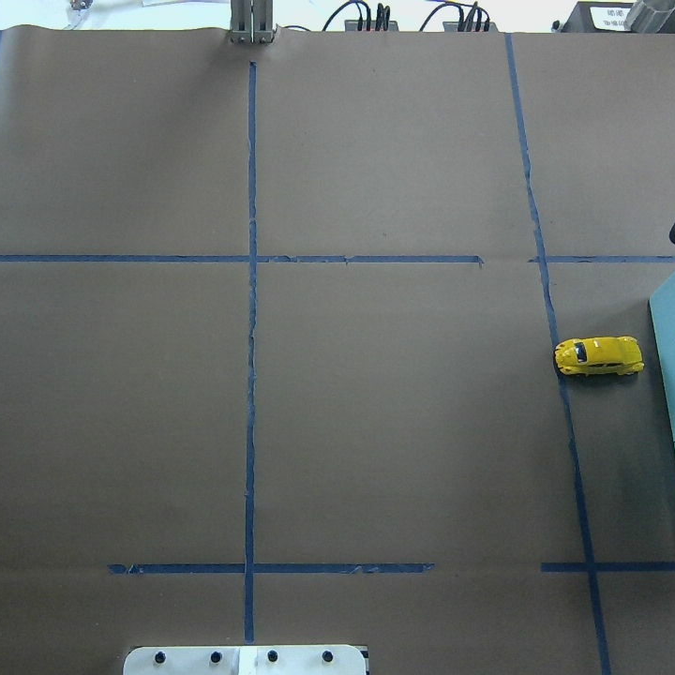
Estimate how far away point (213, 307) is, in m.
0.872
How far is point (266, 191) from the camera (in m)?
0.936
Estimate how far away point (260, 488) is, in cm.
78.9
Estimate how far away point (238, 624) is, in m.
0.736
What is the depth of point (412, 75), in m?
1.019
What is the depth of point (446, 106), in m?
0.988
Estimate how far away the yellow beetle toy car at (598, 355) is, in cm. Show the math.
True size ≈ 10.6 cm
Edge pixels: (554, 355), (642, 355)
Size in pixels = 642 − 554 = 88 px
Focal length ≈ 660 px
Depth = focal length × true size / size in pixels = 660 × 10.6 / 88 = 79.5 cm
